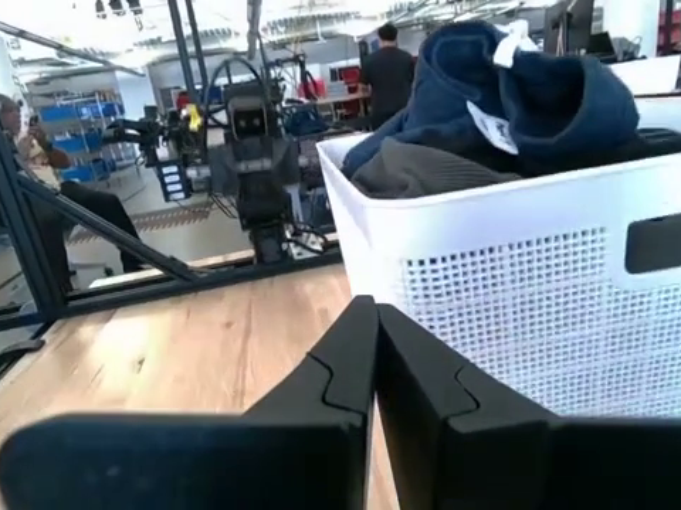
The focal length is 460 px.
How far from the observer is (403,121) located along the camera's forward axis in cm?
35.5

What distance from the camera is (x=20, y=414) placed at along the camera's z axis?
0.484 meters

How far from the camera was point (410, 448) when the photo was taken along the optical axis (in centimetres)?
7.2

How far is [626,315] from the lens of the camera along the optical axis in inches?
8.05

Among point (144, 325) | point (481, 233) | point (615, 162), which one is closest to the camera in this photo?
point (481, 233)

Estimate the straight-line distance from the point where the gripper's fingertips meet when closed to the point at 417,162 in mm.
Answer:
114

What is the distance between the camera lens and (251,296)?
2.295 feet

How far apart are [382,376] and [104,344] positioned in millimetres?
631

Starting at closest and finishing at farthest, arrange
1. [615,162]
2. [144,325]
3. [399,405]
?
[399,405]
[615,162]
[144,325]

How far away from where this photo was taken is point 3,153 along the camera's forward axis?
65.1cm

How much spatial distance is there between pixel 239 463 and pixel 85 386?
1.893 ft

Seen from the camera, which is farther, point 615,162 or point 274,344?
point 274,344

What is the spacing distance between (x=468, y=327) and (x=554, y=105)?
6.39 inches

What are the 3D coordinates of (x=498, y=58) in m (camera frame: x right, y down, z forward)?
(0.099, -0.123, 0.290)

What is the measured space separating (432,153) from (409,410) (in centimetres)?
15.1

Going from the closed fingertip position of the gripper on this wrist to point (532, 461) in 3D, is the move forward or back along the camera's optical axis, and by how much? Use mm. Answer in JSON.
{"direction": "back", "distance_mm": 72}

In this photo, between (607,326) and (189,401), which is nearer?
(607,326)

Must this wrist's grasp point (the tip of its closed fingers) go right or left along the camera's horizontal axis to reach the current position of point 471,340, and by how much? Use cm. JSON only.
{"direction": "right", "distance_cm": 4.9}

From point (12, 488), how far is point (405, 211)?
0.501 ft

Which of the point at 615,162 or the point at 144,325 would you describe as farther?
the point at 144,325

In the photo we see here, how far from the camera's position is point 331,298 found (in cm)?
65.7

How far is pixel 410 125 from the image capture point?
0.345 metres

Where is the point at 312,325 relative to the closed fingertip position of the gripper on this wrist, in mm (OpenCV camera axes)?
(-42, 70, 473)

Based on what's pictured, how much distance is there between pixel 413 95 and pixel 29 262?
0.655m

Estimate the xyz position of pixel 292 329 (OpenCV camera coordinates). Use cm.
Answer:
(-6.0, 9.4, 58.2)

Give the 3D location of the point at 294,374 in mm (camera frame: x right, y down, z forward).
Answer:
(-7, 18, 69)

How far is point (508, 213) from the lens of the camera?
17.9cm
